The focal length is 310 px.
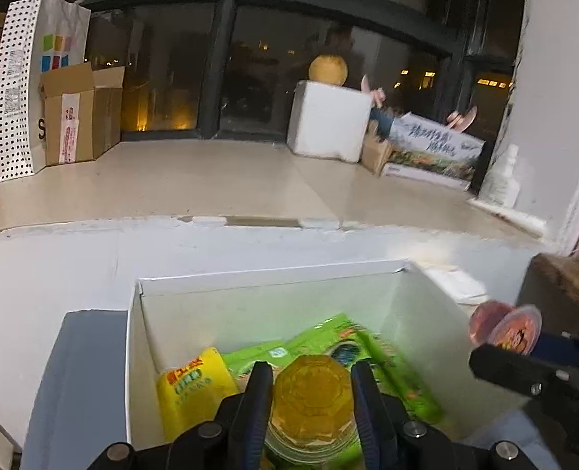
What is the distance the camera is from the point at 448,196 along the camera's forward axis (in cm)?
65.1

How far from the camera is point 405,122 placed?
0.65 m

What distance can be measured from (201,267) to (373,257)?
225 millimetres

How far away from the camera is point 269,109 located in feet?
2.74

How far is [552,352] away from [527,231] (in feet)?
1.93

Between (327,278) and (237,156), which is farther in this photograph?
(237,156)

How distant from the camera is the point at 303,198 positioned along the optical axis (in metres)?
0.44

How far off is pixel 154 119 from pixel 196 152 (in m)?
0.26

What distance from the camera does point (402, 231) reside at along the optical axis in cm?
41.0

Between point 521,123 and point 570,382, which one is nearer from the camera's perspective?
point 570,382

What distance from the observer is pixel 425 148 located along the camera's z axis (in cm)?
68.8

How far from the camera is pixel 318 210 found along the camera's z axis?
407 mm

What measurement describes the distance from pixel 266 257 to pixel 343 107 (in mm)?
466

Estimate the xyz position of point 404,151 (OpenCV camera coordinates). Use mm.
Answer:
(263, -204, 681)

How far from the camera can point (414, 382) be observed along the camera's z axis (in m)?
0.29

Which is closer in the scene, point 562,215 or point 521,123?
point 562,215

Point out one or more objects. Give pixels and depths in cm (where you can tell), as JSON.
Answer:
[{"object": "yellow jelly cup", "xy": [311, 408]}, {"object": "white box", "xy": [136, 344]}, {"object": "green snack packs", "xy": [392, 365], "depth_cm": 28.8}]

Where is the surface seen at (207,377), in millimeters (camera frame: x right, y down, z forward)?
(-75, 122, 246)
